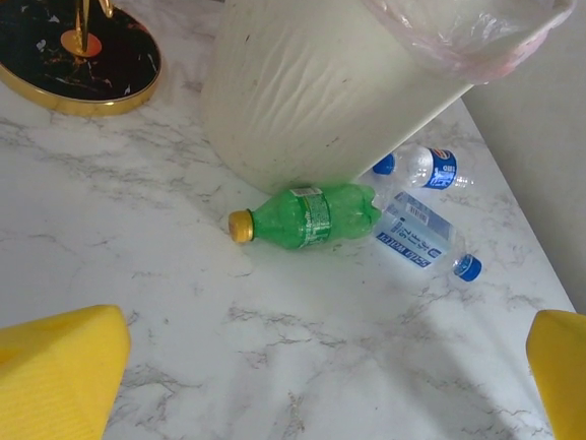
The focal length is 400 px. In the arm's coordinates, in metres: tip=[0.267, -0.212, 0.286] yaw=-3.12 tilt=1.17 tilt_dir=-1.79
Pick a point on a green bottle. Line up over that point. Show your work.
Green bottle: at (303, 216)
Going straight down, the gripper lands at: (146, 419)
Error right in the image ≈ 0.094 m
Error up in the image ≈ 0.178 m
Image right, in the arm's axes = (cos(yaw), sin(yaw)) = (cos(-3.12), sin(-3.12)) = (-1.000, -0.022)
Image up, in the arm's axes = (-sin(yaw), cos(yaw)) = (0.022, -1.000)
Move = error right * image right + error up * image up = 0.094 * (-1.000, -0.022) + 0.178 * (0.022, -1.000) = (-0.090, -0.180) m
New position = tip + move = (0.267, -0.212) + (-0.090, -0.180) = (0.177, -0.392) m
Distance to move = sqrt((-0.090)^2 + (-0.180)^2) = 0.201 m
Lined up to begin with (within 0.02 m)? 0.201 >= 0.02, so no
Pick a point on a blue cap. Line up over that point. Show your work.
Blue cap: at (468, 269)
Going straight down, the gripper lands at: (146, 419)
Error right in the image ≈ 0.332 m
Error up in the image ≈ 0.183 m
Image right, in the arm's axes = (cos(yaw), sin(yaw)) = (cos(-3.12), sin(-3.12)) = (-1.000, -0.022)
Image up, in the arm's axes = (-sin(yaw), cos(yaw)) = (0.022, -1.000)
Move = error right * image right + error up * image up = 0.332 * (-1.000, -0.022) + 0.183 * (0.022, -1.000) = (-0.328, -0.190) m
New position = tip + move = (0.267, -0.212) + (-0.328, -0.190) = (-0.061, -0.402) m
Distance to move = sqrt((-0.328)^2 + (-0.190)^2) = 0.379 m
Lined up to begin with (within 0.02 m)? 0.379 >= 0.02, so no
